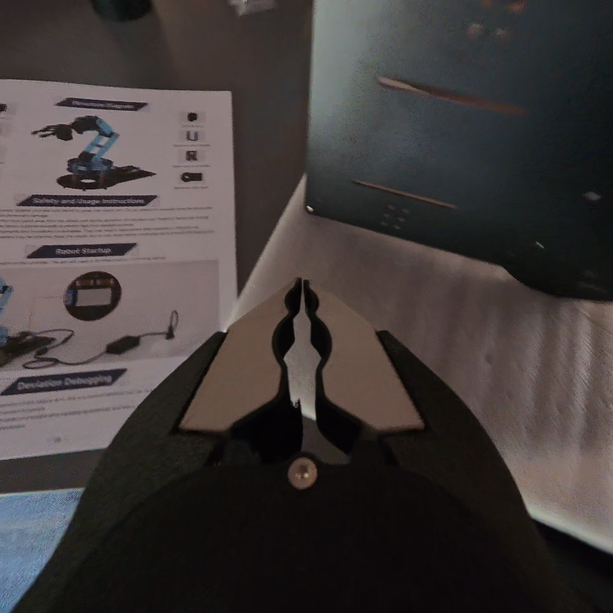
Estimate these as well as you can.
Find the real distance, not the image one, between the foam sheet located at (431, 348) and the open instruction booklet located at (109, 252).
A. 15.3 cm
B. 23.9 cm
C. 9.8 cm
B
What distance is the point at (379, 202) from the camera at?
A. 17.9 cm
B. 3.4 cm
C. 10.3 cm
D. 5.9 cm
A
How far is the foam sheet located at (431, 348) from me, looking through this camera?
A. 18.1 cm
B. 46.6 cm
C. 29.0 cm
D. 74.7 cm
A
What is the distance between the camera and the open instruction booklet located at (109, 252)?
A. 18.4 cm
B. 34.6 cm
A
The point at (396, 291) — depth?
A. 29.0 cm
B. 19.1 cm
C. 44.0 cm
B
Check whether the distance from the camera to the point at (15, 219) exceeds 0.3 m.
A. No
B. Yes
A
